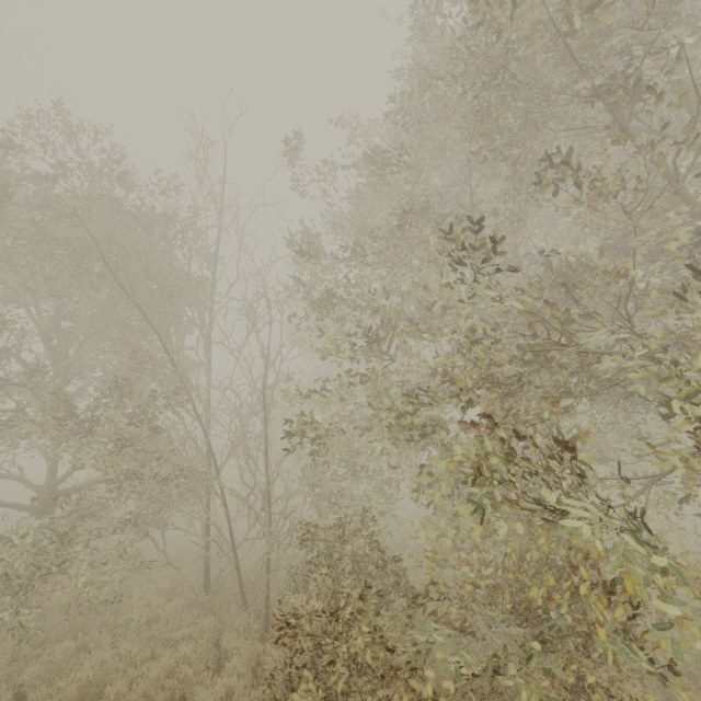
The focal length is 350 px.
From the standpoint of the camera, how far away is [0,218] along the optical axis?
9.21 metres

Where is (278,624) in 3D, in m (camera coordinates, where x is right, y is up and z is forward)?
(-1.03, -3.93, 5.02)

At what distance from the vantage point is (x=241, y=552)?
12844mm

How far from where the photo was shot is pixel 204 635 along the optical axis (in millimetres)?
7242

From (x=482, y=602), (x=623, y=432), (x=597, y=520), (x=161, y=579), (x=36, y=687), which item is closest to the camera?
(x=597, y=520)

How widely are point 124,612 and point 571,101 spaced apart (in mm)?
13588

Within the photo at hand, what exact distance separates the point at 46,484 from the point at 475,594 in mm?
11227

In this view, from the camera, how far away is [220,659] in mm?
7332

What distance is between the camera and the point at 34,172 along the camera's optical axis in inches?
328

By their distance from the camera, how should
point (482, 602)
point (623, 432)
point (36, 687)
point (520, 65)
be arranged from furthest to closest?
point (623, 432) → point (36, 687) → point (520, 65) → point (482, 602)

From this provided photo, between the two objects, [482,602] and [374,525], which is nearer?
[482,602]

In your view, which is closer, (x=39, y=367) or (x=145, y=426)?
(x=145, y=426)

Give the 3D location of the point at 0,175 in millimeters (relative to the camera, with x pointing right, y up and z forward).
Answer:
(-7773, 3880, 7785)

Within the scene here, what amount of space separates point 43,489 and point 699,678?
15041 millimetres

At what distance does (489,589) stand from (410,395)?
3249 millimetres

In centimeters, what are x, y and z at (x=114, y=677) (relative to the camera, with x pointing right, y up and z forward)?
(-431, -596, 639)

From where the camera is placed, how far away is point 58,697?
569cm

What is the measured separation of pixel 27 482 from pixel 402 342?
35.8 feet

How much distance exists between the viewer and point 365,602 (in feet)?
17.6

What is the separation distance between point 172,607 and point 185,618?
1.90 ft

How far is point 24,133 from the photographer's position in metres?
8.65

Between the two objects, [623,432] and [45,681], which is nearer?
[45,681]

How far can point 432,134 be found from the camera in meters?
7.72
